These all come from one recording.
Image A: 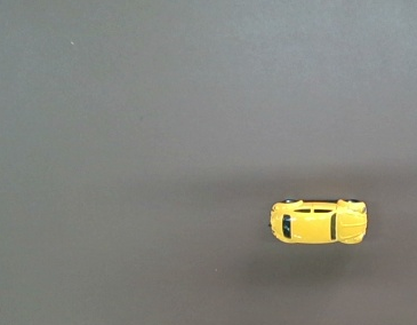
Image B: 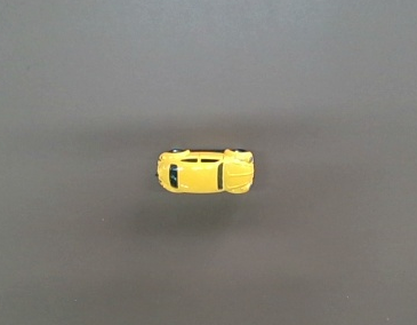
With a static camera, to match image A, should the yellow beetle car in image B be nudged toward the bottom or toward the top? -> toward the bottom
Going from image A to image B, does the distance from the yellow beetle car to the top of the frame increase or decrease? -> decrease
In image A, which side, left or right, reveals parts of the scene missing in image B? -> left
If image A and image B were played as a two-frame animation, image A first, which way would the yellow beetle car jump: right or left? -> left
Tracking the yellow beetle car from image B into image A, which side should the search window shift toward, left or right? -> right
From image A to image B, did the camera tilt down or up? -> down
